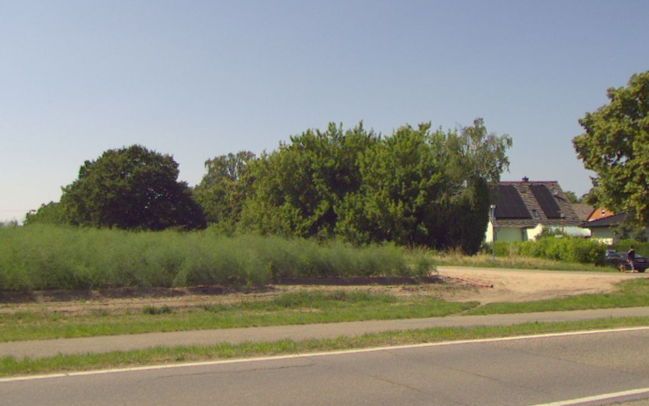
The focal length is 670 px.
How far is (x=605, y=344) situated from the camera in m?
9.75

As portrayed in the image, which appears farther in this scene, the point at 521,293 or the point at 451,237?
the point at 451,237

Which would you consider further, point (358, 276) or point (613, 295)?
point (358, 276)

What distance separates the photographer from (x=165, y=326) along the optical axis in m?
13.1

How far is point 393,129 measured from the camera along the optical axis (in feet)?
208

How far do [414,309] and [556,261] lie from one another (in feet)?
83.9

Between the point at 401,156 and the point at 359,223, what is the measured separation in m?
7.61

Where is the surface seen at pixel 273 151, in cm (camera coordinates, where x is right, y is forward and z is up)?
(-518, 6751, 493)

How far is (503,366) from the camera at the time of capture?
790 centimetres

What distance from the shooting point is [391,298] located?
68.6 ft

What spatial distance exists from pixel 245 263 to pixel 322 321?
21.6ft

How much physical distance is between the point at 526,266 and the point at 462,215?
23791 mm

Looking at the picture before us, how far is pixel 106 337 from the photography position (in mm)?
11391

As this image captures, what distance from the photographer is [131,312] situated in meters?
16.0

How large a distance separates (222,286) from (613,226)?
176 feet

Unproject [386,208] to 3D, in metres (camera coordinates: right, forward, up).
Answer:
(5.22, 59.39, -0.50)

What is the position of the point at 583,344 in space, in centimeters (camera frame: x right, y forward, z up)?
(359, 982, -191)

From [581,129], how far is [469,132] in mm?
30906

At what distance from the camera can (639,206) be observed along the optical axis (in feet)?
93.2

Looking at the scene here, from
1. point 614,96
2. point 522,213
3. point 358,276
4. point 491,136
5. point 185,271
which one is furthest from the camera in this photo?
point 522,213

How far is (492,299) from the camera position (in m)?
20.1

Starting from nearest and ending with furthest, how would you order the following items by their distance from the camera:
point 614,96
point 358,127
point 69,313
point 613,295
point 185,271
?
point 69,313 → point 185,271 → point 613,295 → point 614,96 → point 358,127

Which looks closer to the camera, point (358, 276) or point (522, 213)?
point (358, 276)
